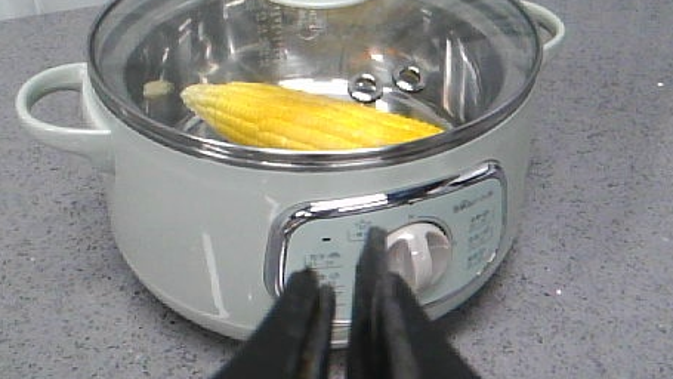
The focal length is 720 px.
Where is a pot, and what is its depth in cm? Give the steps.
Location: (324, 12)
Edge pixels: (90, 37), (515, 232)
Span in the image = sqrt((515 - 90)**2 + (232 - 37)**2) = 468 px
Actual span ~ 24.3 cm
Depth = focal length * actual span / span in the image = 720 * 24.3 / 468 = 37.4 cm
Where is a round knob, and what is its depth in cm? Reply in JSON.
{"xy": [419, 247], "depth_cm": 31.9}
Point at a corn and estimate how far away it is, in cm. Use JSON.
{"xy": [252, 114], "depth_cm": 41.8}
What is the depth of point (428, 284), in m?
0.337
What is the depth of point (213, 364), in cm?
38.0
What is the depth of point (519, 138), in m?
0.355
